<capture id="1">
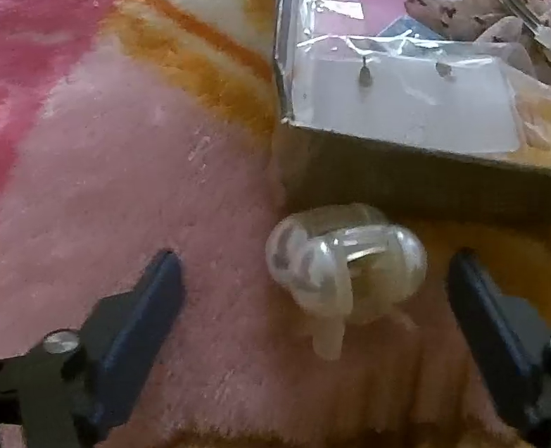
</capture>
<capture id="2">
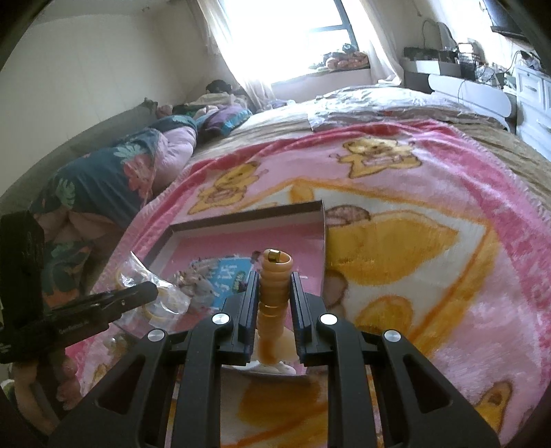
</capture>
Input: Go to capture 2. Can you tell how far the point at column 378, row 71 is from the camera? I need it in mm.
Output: About 1826 millimetres.
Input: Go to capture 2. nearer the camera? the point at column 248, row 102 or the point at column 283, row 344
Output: The point at column 283, row 344.
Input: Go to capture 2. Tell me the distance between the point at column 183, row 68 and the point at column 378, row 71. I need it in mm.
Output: Just about 2525 millimetres.
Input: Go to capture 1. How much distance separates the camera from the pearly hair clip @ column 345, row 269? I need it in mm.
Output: It's 99 millimetres away.
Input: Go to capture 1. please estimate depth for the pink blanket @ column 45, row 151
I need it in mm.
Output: The depth is 144 millimetres.
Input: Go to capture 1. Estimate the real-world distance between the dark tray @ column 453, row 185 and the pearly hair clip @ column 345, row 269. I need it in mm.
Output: Close to 45 millimetres.
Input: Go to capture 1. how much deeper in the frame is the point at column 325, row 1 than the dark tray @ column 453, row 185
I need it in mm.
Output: About 74 millimetres further away.
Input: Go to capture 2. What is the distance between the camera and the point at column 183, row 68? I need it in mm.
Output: It's about 2088 millimetres away.
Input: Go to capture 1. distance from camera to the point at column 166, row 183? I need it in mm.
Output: It's about 142 millimetres away.
